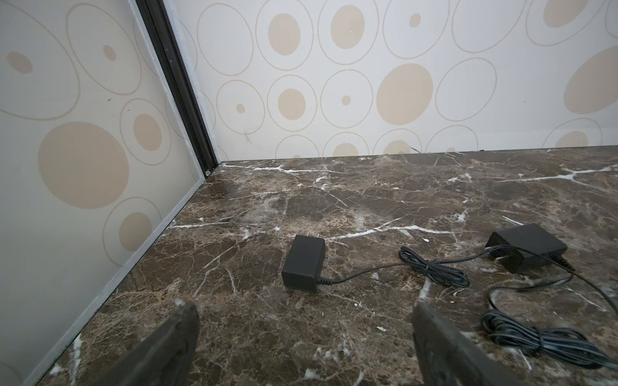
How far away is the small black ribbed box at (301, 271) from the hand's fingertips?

12.2 cm.

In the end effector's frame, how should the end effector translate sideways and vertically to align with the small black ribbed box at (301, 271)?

Left by 0.3 cm, down by 7.3 cm.

